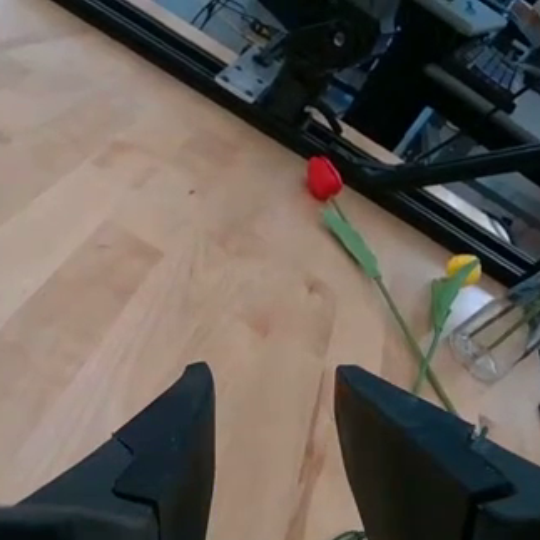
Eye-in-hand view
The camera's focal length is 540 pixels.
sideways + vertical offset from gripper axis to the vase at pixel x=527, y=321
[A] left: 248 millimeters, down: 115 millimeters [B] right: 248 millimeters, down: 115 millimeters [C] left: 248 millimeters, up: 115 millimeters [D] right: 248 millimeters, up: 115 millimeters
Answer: B
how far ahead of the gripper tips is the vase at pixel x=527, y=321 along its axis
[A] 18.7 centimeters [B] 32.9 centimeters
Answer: B
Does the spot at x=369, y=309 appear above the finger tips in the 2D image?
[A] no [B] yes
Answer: B
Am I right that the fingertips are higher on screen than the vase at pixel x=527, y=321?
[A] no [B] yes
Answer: A
